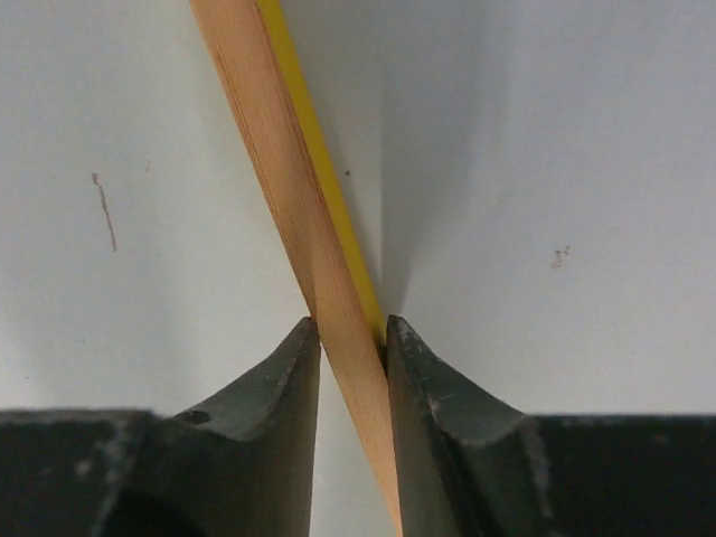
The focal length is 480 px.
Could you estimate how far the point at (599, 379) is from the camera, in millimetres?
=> about 157 mm
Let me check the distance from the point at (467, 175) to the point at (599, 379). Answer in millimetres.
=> about 82 mm
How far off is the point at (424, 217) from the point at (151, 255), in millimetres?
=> about 88 mm
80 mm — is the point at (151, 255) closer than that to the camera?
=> no
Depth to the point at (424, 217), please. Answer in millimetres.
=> about 140 mm
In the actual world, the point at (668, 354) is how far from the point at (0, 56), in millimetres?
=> about 217 mm
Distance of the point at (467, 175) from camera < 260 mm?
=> yes
